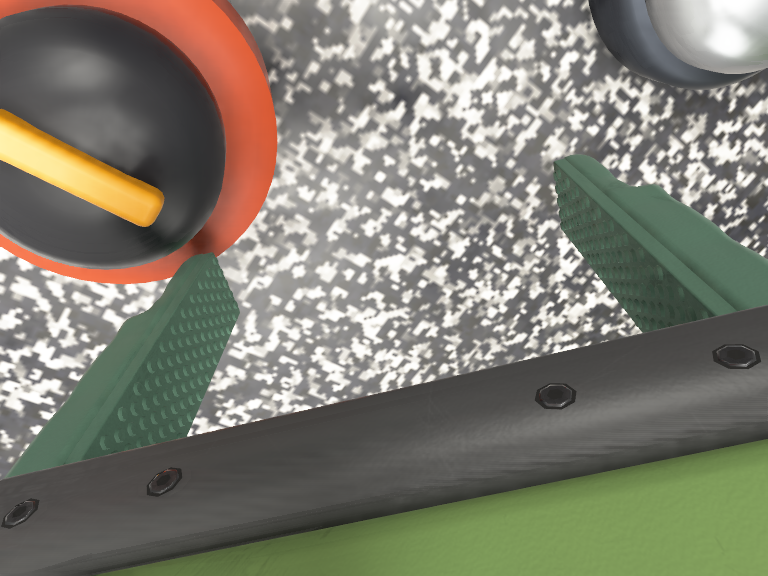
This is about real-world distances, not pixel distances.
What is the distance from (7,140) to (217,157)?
0.050m

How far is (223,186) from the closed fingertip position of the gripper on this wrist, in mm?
56

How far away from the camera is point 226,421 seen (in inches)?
11.93

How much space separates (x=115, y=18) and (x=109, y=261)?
0.213 ft

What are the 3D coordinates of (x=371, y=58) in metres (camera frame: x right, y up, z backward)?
(-0.005, 0.092, -0.229)

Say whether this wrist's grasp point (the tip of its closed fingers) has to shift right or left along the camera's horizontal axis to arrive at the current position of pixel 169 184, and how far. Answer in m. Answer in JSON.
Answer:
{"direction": "left", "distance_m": 0.059}

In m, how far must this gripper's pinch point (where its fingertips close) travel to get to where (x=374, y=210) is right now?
0.079

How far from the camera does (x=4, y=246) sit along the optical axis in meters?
0.183

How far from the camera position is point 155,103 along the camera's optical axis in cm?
14.5

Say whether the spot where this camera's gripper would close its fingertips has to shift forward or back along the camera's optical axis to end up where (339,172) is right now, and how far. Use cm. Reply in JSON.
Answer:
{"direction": "forward", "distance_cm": 6.4}

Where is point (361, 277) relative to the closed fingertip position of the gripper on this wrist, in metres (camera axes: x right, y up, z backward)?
(-0.012, -0.010, -0.092)

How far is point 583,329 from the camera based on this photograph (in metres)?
0.323

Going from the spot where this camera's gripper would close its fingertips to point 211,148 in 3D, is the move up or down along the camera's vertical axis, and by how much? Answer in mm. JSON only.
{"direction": "up", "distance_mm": 24}

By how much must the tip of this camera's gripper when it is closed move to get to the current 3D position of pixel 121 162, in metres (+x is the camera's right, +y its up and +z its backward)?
(-0.069, 0.017, 0.039)

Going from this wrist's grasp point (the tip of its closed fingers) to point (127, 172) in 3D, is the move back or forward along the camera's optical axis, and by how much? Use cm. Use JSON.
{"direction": "back", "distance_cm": 3.7}

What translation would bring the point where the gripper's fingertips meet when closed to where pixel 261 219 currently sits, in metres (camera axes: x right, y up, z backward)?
(-0.055, 0.015, -0.067)

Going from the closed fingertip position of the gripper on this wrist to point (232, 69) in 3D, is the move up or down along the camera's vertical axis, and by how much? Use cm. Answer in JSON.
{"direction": "up", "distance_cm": 4.9}

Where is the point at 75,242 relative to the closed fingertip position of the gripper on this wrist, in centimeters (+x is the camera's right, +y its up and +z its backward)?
(-8.6, -0.3, 2.8)

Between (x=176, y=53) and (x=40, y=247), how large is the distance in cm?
6.5

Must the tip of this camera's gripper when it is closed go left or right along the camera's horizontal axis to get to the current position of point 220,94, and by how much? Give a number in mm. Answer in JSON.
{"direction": "left", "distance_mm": 50}
